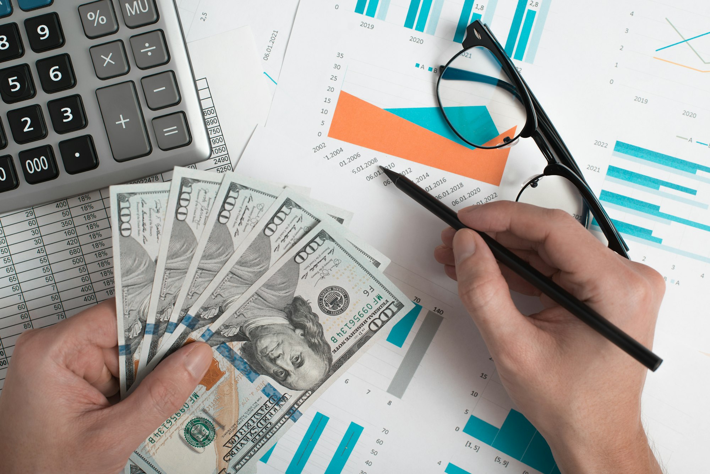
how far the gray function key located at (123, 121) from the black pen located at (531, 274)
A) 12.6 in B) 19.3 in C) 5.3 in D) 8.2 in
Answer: D)
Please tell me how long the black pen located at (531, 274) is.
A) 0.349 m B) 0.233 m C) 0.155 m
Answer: C)
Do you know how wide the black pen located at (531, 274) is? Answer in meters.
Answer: 0.006 m
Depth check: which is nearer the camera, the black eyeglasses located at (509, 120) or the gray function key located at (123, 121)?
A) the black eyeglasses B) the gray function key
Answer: B)
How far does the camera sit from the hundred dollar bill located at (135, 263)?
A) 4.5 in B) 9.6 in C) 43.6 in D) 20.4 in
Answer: B)
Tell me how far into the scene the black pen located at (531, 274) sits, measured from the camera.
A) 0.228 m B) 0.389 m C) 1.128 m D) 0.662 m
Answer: A)
